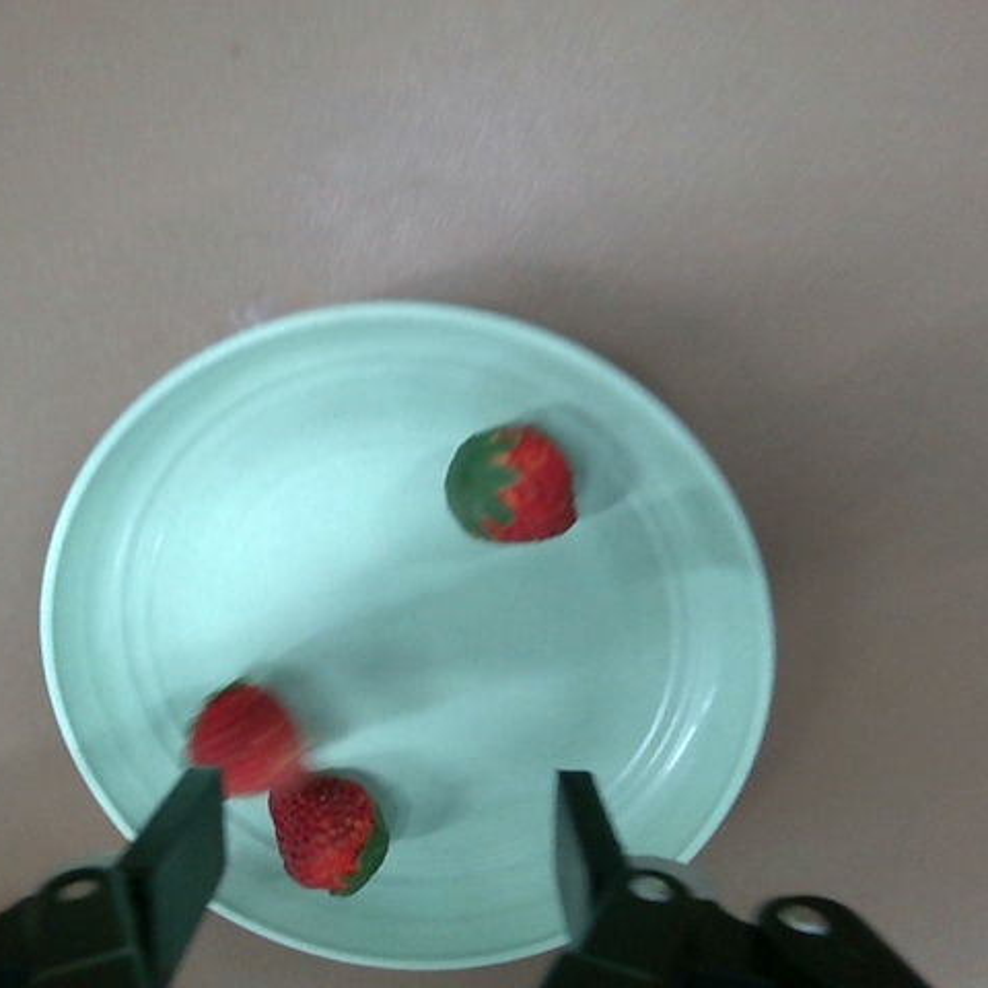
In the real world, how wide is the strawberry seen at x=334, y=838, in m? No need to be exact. around 0.03 metres
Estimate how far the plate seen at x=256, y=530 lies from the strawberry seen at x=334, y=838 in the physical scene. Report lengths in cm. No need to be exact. around 9 centimetres
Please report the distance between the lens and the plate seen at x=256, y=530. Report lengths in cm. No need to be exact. around 23 centimetres
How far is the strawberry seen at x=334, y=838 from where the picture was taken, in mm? around 229 millimetres
